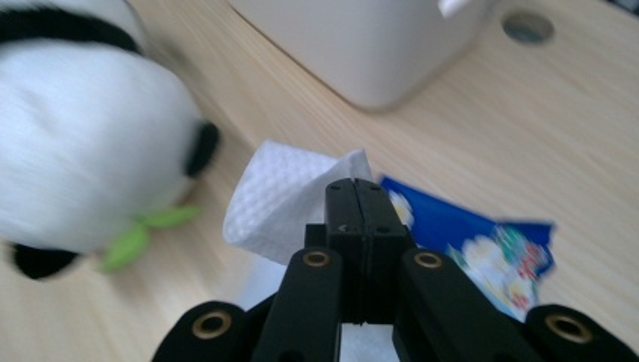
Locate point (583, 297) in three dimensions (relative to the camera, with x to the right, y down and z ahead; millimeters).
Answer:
(175, 76, 214)

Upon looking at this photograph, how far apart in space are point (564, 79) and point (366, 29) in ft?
0.698

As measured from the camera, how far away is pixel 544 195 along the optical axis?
0.245m

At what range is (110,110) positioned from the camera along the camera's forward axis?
0.171m

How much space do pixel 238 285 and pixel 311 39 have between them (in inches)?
7.60

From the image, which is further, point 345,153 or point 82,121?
point 345,153

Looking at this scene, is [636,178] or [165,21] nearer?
[636,178]

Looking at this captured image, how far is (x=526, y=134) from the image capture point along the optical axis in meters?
0.269

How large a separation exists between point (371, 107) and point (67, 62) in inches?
8.02

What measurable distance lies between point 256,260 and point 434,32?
0.673ft

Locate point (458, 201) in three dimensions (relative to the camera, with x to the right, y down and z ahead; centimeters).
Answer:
(10.6, 1.4, 24.6)

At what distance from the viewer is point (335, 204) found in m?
0.094

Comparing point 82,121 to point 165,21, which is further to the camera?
point 165,21

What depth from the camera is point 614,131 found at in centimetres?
26.5

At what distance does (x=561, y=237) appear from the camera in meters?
0.231

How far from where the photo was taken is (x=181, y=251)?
241mm

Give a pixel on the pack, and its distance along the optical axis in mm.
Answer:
(483, 242), 172 mm

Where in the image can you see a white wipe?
(282, 198)

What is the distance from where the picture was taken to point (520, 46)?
1.019 feet
